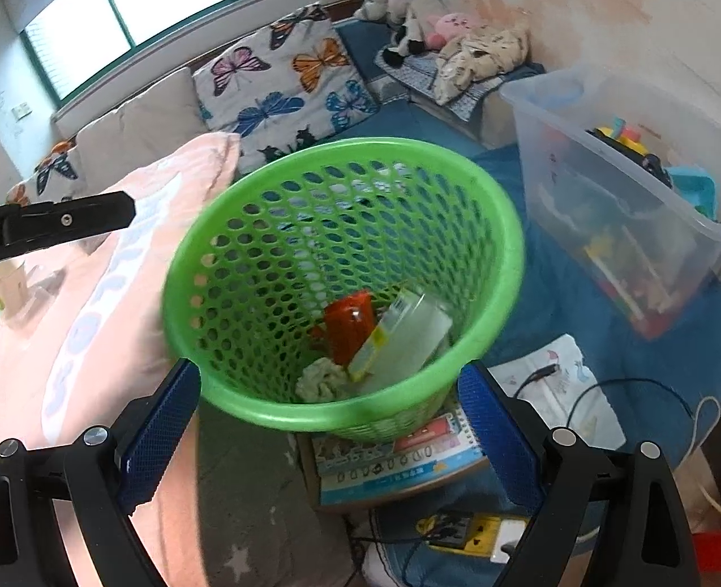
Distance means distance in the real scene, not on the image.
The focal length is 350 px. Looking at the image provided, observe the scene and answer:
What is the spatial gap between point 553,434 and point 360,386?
0.298 metres

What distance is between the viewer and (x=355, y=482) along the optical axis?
358 mm

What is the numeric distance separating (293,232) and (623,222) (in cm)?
42.3

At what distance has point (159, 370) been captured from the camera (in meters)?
0.206

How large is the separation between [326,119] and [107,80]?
4.935ft

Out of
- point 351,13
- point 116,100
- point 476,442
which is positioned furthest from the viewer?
point 116,100

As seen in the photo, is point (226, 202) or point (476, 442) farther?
point (476, 442)

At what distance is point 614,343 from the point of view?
0.402 meters

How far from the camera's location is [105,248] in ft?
1.217

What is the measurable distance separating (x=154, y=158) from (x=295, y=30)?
2.237 ft

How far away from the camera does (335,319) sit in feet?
1.408

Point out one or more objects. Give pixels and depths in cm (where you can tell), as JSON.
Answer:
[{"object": "book", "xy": [400, 463], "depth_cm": 36.4}, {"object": "green mesh basket", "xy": [348, 148]}, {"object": "red wrapper", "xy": [351, 323], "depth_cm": 41.9}, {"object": "paper cup", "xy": [9, 281]}, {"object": "power strip", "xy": [467, 530], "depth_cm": 26.8}, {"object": "clear plastic bottle", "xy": [410, 338]}]

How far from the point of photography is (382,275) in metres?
0.437

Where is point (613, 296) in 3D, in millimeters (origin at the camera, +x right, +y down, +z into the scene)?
(390, 12, 434)

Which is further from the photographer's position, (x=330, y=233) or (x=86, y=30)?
(x=86, y=30)

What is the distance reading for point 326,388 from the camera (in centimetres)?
37.7

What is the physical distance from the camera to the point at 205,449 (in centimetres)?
18.5

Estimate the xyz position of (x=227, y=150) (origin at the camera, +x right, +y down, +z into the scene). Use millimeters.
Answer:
(-202, -219, 478)
